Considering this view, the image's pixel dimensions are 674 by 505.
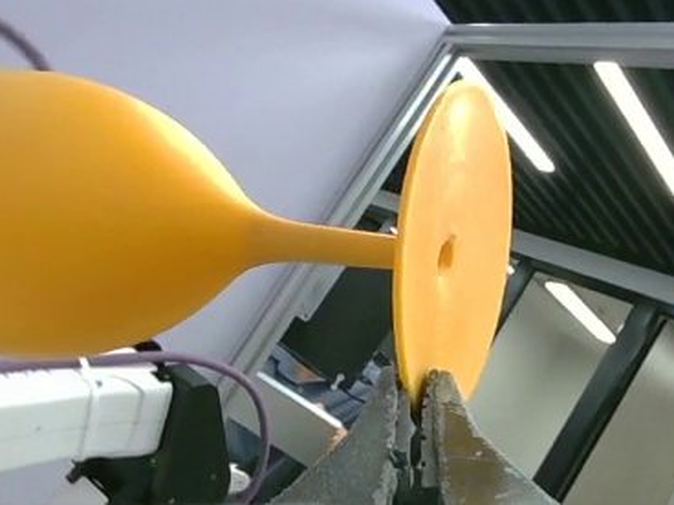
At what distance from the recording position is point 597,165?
3.833 meters

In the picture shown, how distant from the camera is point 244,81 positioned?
79.2 centimetres

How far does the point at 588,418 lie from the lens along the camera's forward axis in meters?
4.230

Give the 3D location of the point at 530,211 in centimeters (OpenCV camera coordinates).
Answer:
(136.0, -28.8, 494.0)

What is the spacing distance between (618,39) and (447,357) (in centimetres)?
66.5

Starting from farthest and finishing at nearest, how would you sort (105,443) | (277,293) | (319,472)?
1. (277,293)
2. (105,443)
3. (319,472)

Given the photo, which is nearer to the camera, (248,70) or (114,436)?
(114,436)

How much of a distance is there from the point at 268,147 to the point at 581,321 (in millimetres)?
4407

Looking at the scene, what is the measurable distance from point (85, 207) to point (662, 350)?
4659mm

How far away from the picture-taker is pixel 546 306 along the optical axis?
5066 millimetres

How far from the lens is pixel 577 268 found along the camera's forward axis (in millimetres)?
4815

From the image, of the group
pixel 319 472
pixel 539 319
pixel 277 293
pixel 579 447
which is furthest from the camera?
pixel 539 319

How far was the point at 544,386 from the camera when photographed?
467.0 centimetres

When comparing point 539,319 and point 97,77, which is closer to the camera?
point 97,77

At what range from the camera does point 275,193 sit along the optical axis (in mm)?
847

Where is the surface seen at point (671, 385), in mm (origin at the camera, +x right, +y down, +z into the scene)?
(2017, 800, 4087)

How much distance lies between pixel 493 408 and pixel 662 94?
259.7 cm

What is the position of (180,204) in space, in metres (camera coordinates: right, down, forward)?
(-0.033, -0.010, 0.156)

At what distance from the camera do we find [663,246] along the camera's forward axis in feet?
13.602

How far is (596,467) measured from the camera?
13.304ft

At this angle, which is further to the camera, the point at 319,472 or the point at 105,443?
the point at 105,443

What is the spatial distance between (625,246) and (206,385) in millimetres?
4467

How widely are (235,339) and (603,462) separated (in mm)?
3776
